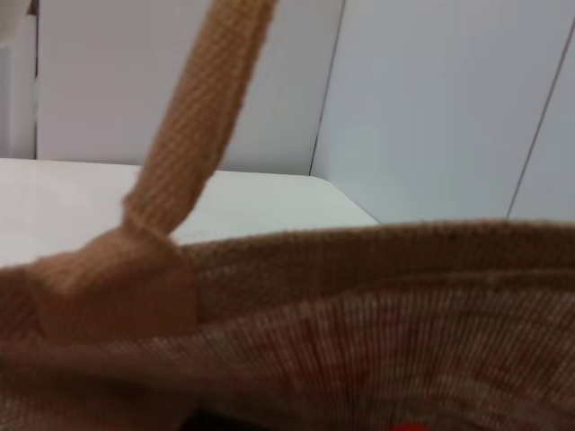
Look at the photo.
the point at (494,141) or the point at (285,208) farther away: point at (285,208)
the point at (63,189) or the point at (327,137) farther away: point at (327,137)
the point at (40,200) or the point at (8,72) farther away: point at (8,72)
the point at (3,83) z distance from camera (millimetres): 687
